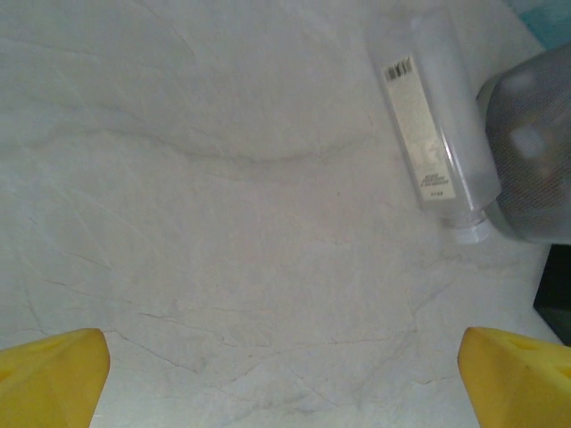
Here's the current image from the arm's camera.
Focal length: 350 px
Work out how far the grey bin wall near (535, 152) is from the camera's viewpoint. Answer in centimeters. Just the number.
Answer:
33.0
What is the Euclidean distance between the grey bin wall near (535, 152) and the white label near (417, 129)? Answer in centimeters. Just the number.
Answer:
12.8
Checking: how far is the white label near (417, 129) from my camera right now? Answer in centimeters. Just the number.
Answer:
30.2
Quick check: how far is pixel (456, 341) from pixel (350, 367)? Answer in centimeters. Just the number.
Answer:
14.4
